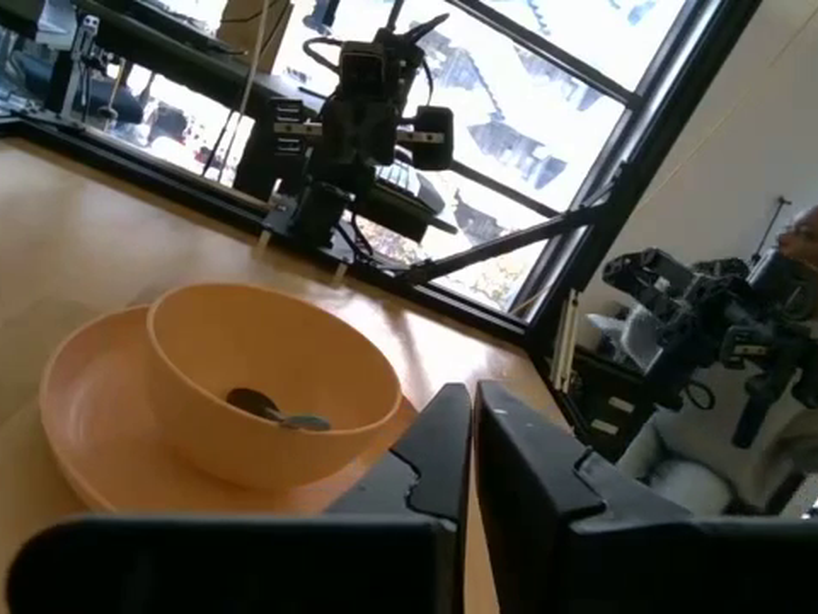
Relative to my fingertips, how far to the side is the plate @ (128, 476)? It's 15.6 cm to the left.
Before grasping the bowl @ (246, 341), should you move the gripper right? no
Looking at this photo, what's the depth of the bowl? 37.9 cm or so.
How much does the wrist need to advance for the fingertips to be even with the plate @ (128, 476)? About 13.5 cm along the axis.
